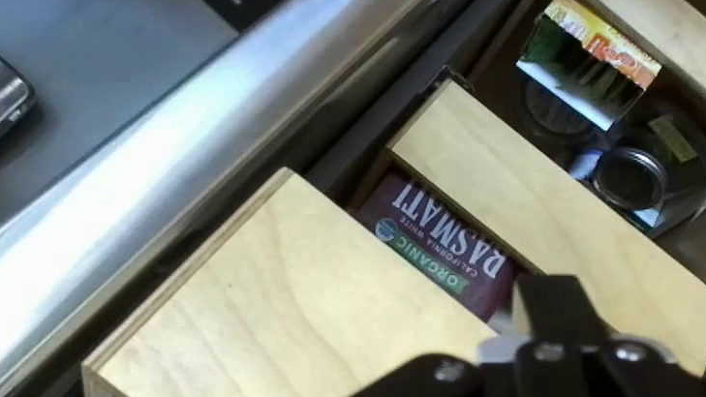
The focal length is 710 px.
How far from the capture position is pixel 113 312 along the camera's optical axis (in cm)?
35.1

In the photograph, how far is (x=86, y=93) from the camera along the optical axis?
1.586ft

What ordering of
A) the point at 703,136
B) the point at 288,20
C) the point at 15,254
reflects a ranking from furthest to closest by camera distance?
the point at 703,136 → the point at 288,20 → the point at 15,254

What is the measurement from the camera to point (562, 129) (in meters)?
0.872

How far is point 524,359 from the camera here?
0.122 metres

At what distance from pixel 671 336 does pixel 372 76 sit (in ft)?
1.146

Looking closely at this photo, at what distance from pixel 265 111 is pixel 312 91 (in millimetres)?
35

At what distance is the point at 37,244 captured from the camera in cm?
32.8

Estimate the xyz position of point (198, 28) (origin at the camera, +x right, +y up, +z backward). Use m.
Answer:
(-0.104, 0.115, -0.506)

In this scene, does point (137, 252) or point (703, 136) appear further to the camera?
point (703, 136)

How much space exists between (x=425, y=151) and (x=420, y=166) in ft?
0.051

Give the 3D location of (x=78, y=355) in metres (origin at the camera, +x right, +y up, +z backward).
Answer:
(-0.130, -0.076, -0.349)

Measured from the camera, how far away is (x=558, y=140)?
880mm

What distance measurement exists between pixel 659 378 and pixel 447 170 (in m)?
0.476

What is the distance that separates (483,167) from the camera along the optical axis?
0.602 metres

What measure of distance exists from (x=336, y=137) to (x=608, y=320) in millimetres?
278

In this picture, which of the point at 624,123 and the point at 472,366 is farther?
the point at 624,123

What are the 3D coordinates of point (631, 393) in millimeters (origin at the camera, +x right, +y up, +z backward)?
(45, -31, -109)

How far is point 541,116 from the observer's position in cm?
87.0

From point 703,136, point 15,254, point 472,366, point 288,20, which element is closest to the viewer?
point 472,366

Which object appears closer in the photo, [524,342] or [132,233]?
[524,342]

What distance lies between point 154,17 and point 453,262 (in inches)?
11.54

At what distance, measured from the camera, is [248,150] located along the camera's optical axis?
0.393m
